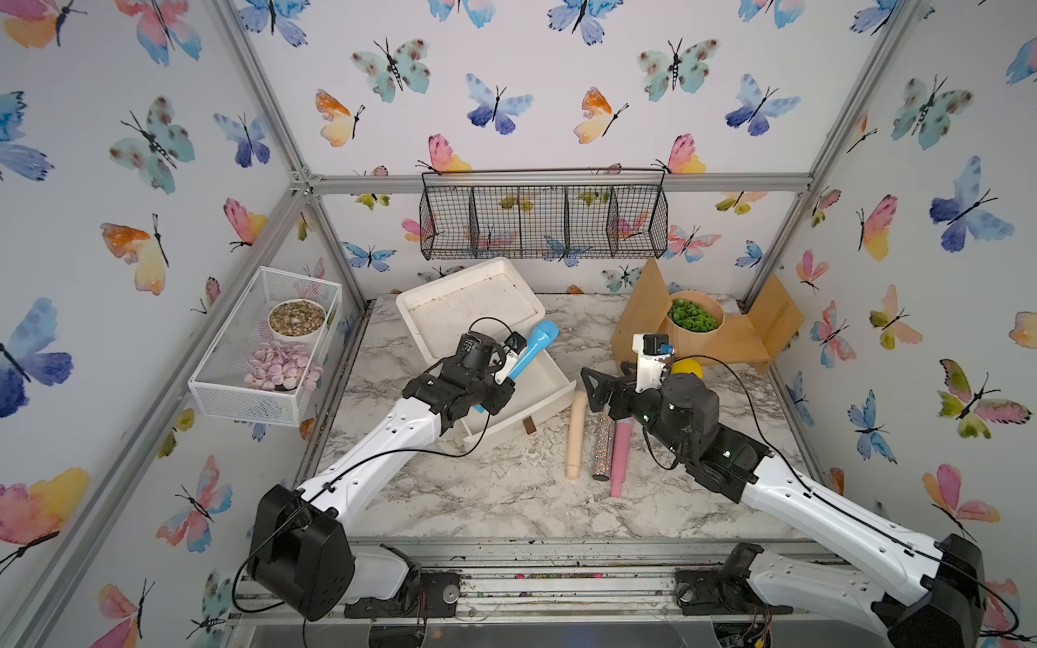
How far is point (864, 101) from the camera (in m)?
0.804
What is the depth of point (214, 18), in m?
0.698
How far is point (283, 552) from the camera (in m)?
0.439
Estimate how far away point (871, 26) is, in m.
0.742
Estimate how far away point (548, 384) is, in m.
0.957
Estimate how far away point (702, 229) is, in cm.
108.5
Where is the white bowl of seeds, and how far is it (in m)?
(291, 319), 0.735 m
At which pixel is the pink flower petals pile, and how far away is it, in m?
(276, 365), 0.637 m
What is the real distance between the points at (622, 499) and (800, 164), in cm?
86.2
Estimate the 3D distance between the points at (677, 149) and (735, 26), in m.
0.232
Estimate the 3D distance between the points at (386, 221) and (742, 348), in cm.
96.1
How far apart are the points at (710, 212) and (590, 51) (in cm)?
48.9
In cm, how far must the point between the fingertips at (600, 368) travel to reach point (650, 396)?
12.2
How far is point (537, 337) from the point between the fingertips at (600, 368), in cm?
15.8
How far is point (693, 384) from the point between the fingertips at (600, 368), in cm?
20.7
